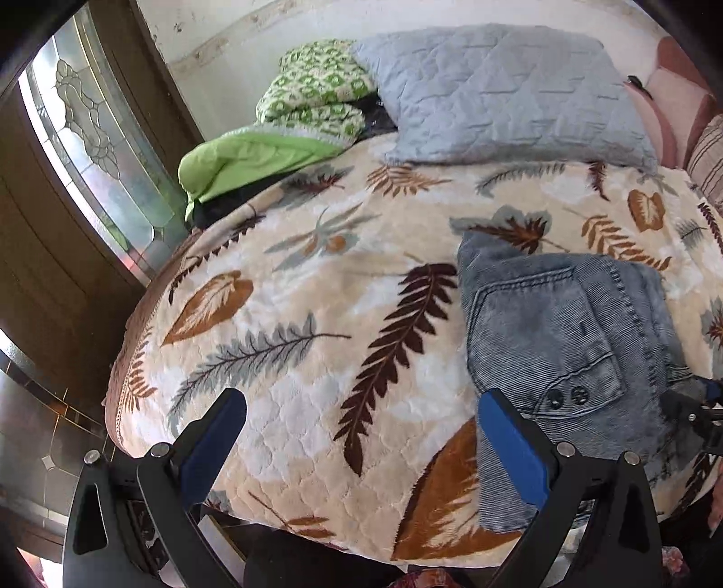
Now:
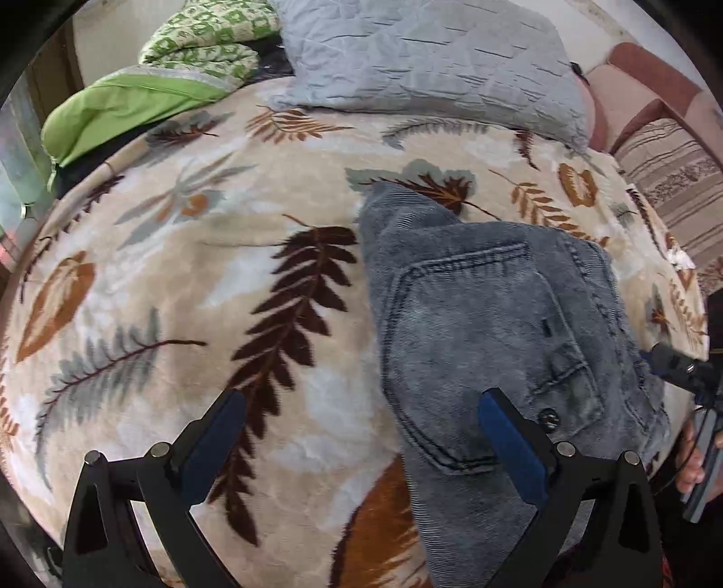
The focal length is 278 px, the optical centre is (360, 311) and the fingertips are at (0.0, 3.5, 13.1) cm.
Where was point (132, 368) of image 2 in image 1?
[290, 351]
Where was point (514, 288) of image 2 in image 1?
[561, 300]
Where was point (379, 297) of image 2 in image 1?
[466, 306]
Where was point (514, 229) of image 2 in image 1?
[563, 257]
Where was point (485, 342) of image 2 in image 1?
[537, 337]
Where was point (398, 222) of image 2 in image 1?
[480, 258]
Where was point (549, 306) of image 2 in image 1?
[585, 312]
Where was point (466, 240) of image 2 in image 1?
[525, 268]
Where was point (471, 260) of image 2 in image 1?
[529, 281]
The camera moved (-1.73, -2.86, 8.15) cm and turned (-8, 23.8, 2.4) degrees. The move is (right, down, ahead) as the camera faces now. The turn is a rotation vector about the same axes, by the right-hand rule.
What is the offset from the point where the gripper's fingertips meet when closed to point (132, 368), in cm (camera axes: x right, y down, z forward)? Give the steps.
Same point in image 1: (290, 351)
Lens distortion: too large to triangulate
Depth by eye ≈ 13.8 cm
Right of the camera ≈ -15.5 cm
Down from the camera ≈ 3.9 cm
From the fingertips = (right, down, depth) - fingertips = (-15.5, 3.9, 13.8) - (0.0, 3.5, 13.1) = (-15.5, 0.4, 0.7) cm
Is that point where the fingertips would close? no
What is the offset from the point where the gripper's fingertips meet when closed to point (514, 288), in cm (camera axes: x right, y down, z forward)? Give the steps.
Same point in image 1: (561, 300)
Lens distortion: too large to triangulate
Depth by eye ≈ 14.1 cm
Right of the camera ≈ 8.8 cm
Down from the camera ≈ -1.3 cm
From the fingertips = (right, down, depth) - fingertips = (8.8, -1.3, 14.1) - (0.0, 3.5, 13.1) = (8.8, -4.8, 1.0) cm
Is that point where the fingertips would close? no
